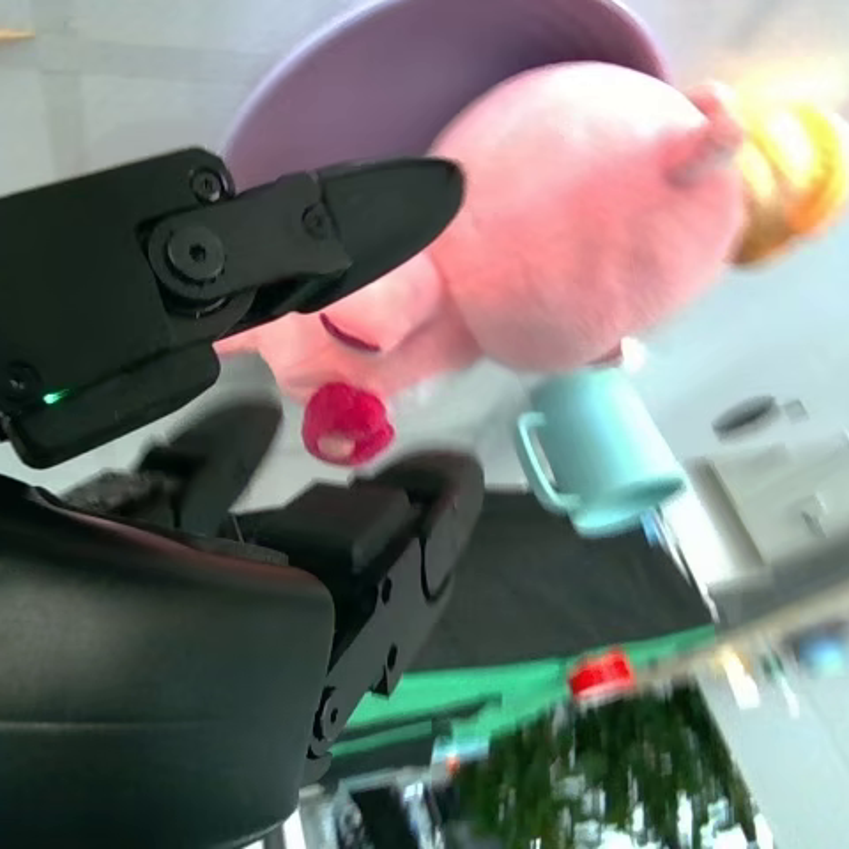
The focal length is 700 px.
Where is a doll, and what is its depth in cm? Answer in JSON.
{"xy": [577, 232], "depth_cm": 21.7}
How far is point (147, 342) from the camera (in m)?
0.079
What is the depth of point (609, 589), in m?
0.982
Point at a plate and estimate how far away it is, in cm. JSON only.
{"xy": [365, 61], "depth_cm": 23.9}
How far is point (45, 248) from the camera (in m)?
0.071
